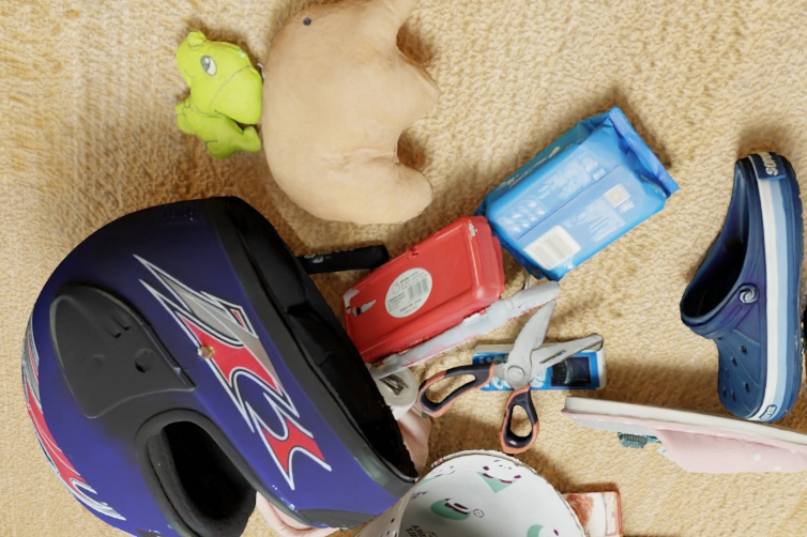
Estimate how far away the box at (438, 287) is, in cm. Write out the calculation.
Edges: (374, 375), (553, 281)
Real size ≈ 17.7 cm
Size in the image = √((553 - 374)² + (375 - 281)²) = 202 px
Focal length ≈ 980 px
Depth = focal length × real size / size in the image = 980 × 17.7 / 202 = 85.9 cm
